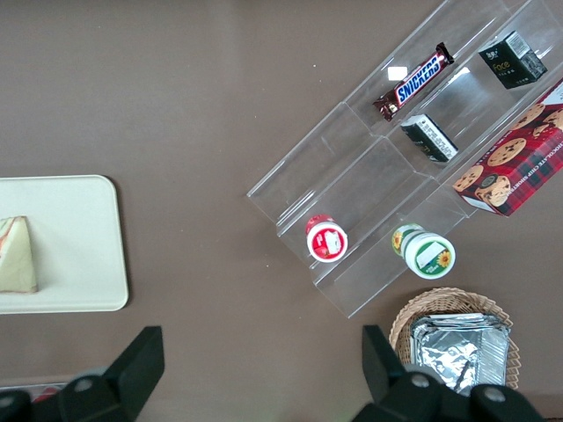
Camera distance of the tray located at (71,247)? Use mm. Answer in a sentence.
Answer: The estimated depth of the tray located at (71,247) from the camera is 644mm.
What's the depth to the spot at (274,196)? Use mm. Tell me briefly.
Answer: The camera is separated from the spot at (274,196) by 617mm.
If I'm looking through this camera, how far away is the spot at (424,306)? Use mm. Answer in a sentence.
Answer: The distance from the camera to the spot at (424,306) comes out to 624mm.
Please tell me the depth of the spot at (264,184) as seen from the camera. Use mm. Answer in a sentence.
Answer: The distance from the camera to the spot at (264,184) is 610mm.
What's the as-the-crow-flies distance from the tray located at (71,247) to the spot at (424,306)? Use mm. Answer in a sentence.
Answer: The vector from the tray located at (71,247) to the spot at (424,306) has a length of 648mm.
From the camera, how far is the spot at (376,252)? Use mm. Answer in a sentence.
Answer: The distance between the lens and the spot at (376,252) is 585mm.
